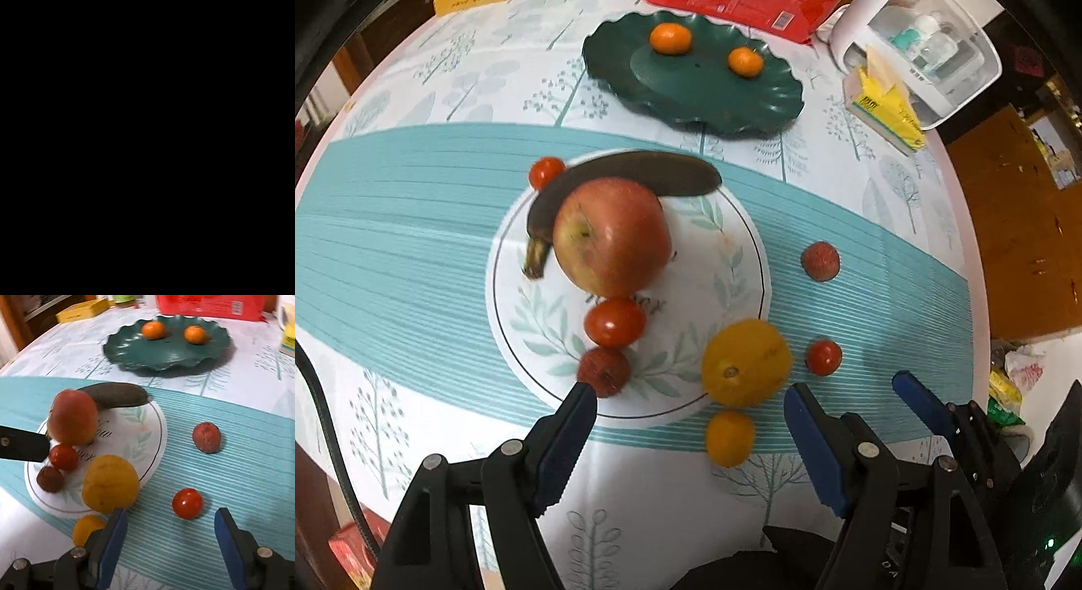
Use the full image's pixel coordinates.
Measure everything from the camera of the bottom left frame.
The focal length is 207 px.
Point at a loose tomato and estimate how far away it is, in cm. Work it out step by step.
Pixel: (187, 503)
Opposite edges: (171, 503), (204, 503)
Size in the image = 204 − 171 = 33 px
Real size ≈ 2.8 cm
Depth = focal length × real size ÷ size in the image = 207 × 2.8 ÷ 33 = 17.6 cm
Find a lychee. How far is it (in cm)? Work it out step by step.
Pixel: (206, 437)
Opposite edges: (206, 422), (206, 453)
Size in the image = 453 − 422 = 31 px
Real size ≈ 3.3 cm
Depth = focal length × real size ÷ size in the image = 207 × 3.3 ÷ 31 = 22.0 cm
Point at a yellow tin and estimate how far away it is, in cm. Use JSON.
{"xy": [82, 309], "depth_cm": 54.3}
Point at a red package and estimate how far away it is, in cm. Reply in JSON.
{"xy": [209, 298], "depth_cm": 40.2}
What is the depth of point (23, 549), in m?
0.177
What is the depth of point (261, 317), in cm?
43.9
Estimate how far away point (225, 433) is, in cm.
23.9
